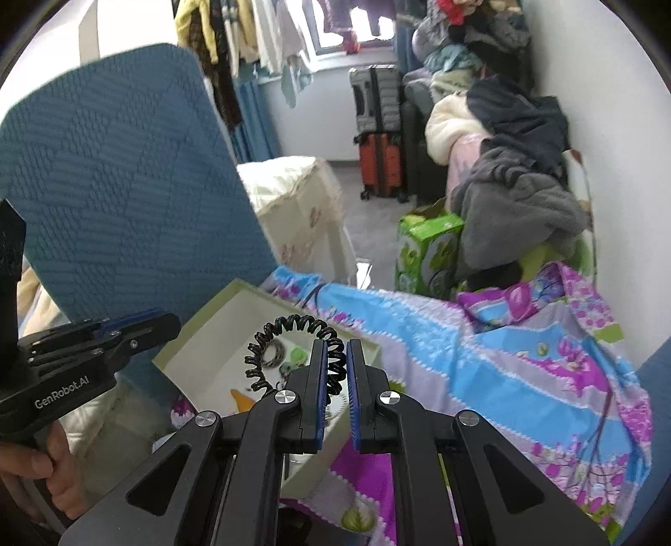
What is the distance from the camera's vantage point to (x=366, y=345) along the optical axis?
252mm

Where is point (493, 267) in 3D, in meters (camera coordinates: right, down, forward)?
(0.408, -0.033, 0.562)

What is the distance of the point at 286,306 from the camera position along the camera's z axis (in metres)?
0.311

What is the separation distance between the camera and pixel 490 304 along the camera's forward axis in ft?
1.731

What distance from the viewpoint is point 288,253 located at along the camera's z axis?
60.0 cm

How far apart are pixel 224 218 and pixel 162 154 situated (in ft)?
0.485

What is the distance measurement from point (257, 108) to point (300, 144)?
0.537m

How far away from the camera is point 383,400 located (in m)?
0.076

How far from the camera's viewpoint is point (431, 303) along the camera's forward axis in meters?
0.402

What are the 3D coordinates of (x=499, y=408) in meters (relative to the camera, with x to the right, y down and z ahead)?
(0.217, 0.167, 0.254)

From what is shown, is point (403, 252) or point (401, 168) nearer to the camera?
point (403, 252)

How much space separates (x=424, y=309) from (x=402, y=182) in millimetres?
1252

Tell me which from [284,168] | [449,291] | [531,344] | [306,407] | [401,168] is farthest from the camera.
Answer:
[401,168]

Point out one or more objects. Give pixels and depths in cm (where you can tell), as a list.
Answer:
- zebra-striped bangle (275,351)
- black spiral hair tie (289,326)
- bright flowered sheet (503,357): 30.5 cm

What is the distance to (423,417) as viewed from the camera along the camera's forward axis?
6.7 centimetres

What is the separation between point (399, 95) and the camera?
107.7 cm

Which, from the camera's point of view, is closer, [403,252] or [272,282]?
[272,282]

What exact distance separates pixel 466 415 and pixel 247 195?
1.425 feet
